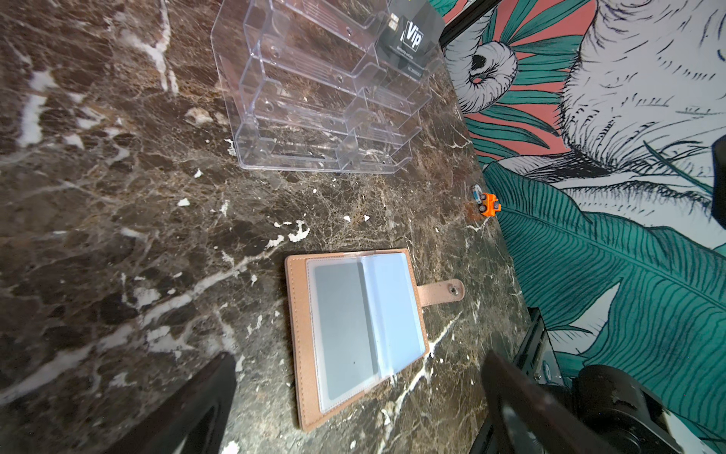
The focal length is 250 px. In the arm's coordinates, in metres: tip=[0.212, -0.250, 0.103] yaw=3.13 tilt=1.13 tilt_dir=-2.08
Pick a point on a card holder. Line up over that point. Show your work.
Card holder: at (356, 333)
Spot straight below the gripper: (250, 360)
Gap right in the picture ≈ 0.079 m
Gap up in the picture ≈ 0.016 m
Picture right, in the arm's axes = (cos(yaw), sin(yaw)) = (cos(3.13), sin(3.13)) = (-1.000, 0.012)
Picture up, in the arm's axes = (-sin(yaw), cos(yaw)) = (-0.012, -1.000)
Move = gap right × picture right + gap up × picture up = 0.079 × (-1.000, 0.012) + 0.016 × (-0.012, -1.000) = (-0.079, -0.015) m
Goal = tip + move = (0.212, -0.250) + (-0.079, -0.015) = (0.133, -0.265) m
Length of the move = √((-0.079)² + (-0.015)²) = 0.080 m
Already lined up (within 0.02 m)? 0.080 ≥ 0.02, so no
